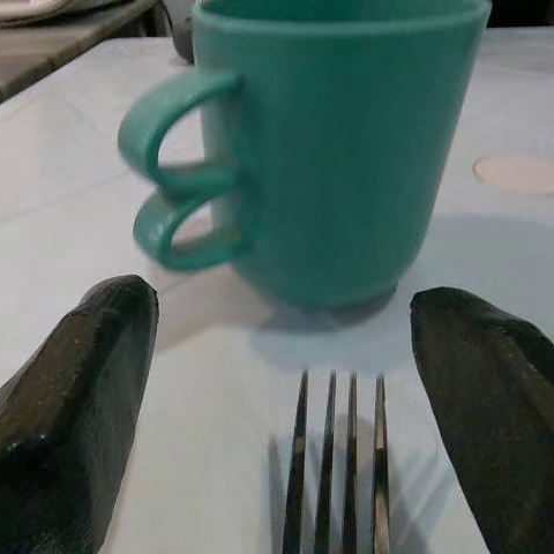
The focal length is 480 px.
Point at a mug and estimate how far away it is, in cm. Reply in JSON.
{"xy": [332, 149], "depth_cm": 12.6}
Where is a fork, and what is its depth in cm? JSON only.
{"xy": [351, 491], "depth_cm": 12.0}
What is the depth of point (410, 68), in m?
0.115
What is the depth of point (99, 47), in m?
0.598
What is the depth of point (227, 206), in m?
0.146
